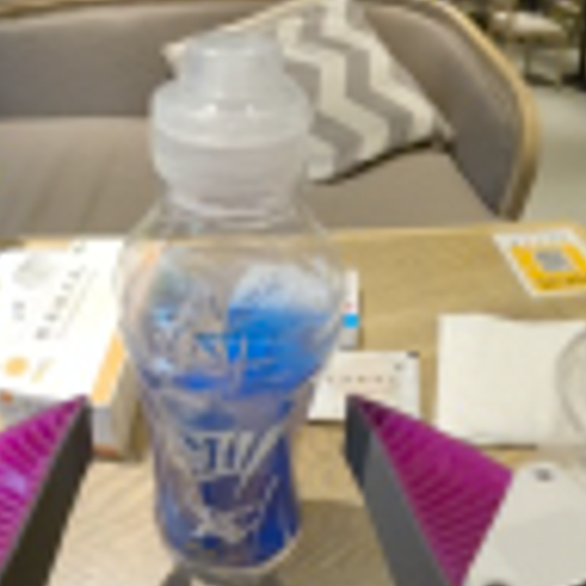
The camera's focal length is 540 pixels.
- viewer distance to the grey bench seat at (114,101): 1.290 m
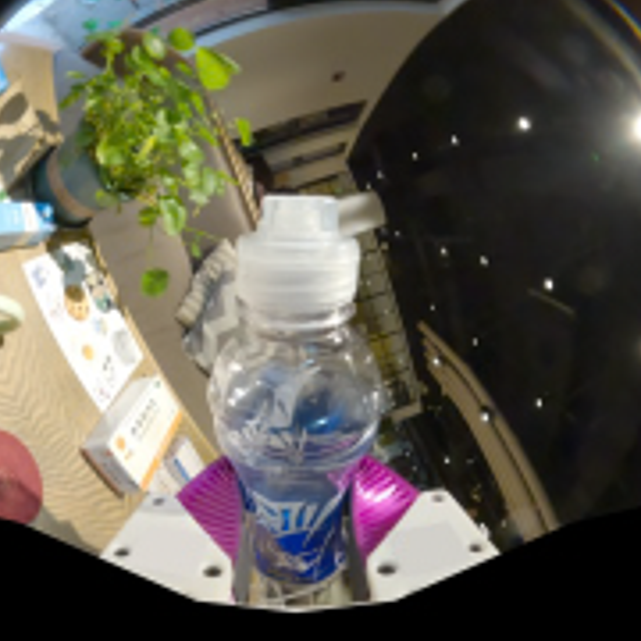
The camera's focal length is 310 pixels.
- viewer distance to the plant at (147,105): 0.264 m
